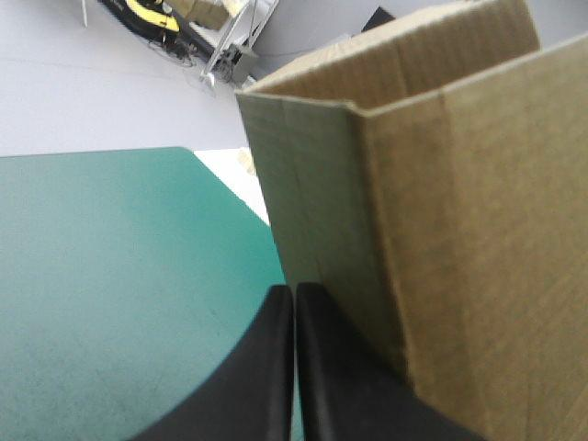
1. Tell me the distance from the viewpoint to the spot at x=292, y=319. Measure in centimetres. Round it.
10
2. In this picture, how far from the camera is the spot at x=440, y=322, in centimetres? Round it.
7
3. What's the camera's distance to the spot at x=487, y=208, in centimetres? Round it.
7
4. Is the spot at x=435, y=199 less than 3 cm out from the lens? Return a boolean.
False
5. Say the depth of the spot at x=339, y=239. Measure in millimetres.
86
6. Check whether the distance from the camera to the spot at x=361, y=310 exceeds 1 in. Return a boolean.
True
